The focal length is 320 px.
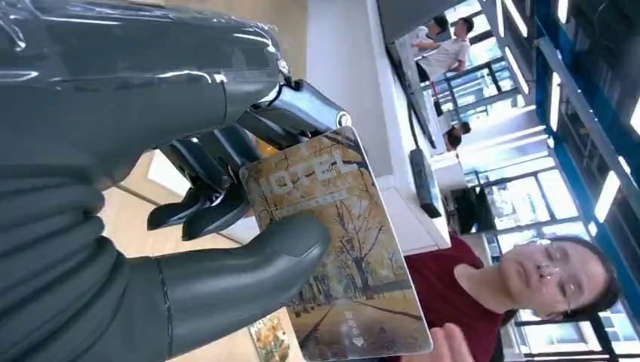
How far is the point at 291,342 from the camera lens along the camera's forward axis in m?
0.460

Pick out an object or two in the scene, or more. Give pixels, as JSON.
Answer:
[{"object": "autumn-tree picture card", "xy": [336, 250]}]

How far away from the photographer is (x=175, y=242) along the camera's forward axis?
36.0 cm
